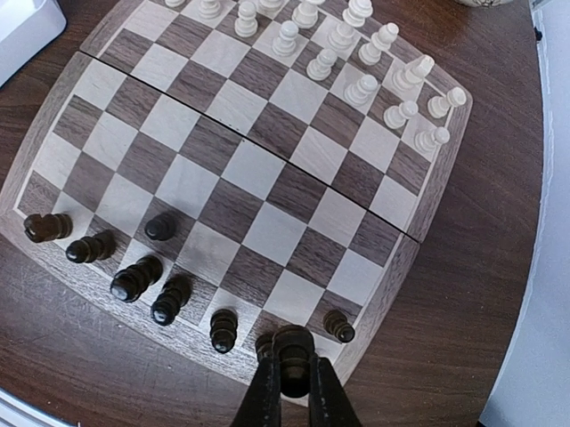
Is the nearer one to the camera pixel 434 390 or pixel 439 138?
pixel 439 138

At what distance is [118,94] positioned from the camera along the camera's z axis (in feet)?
0.55

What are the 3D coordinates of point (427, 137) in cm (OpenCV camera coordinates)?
(9.8, -5.2, 19.5)

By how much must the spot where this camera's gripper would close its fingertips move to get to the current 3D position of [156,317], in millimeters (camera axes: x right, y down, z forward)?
(-64, -5, 34)

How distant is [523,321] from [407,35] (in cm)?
33.4

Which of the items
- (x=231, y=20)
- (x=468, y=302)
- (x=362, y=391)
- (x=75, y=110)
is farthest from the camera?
(x=468, y=302)

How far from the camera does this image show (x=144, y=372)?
0.617 feet

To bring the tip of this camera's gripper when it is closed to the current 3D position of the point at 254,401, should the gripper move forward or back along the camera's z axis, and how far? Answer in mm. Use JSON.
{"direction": "back", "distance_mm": 26}

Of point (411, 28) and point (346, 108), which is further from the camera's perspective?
point (411, 28)

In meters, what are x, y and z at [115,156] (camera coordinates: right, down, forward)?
(-0.109, -0.034, 0.166)

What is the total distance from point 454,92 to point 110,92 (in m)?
0.23

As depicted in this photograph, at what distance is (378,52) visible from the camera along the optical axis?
18.8 cm

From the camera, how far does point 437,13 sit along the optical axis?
247 millimetres

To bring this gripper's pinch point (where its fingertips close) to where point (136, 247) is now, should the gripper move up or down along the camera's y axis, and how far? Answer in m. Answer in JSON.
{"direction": "up", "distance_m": 0.032}

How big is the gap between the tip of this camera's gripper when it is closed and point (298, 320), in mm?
95

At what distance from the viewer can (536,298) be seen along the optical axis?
0.847 ft

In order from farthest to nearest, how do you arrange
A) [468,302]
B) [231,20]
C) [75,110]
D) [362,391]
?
1. [468,302]
2. [362,391]
3. [231,20]
4. [75,110]

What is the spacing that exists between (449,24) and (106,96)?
1.079 feet

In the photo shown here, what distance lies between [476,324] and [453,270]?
2.79 inches

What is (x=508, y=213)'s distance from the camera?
255 millimetres

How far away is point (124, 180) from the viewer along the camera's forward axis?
0.17m

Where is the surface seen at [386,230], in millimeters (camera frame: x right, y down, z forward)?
(65, 14, 198)

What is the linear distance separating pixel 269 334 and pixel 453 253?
0.568ft

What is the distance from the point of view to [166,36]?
0.566 feet

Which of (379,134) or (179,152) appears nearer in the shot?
(179,152)

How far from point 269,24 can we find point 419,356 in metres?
0.30

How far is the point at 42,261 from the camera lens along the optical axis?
0.15m
